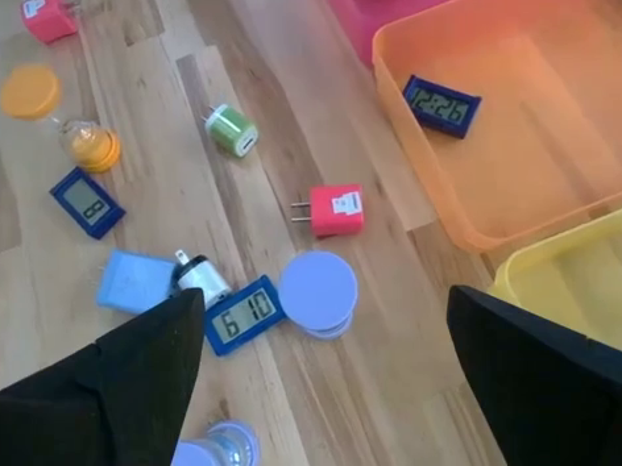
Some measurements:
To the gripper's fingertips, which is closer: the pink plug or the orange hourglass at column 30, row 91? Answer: the pink plug
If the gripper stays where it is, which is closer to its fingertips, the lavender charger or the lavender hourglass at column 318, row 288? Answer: the lavender hourglass
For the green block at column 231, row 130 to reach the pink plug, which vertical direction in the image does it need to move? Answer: down
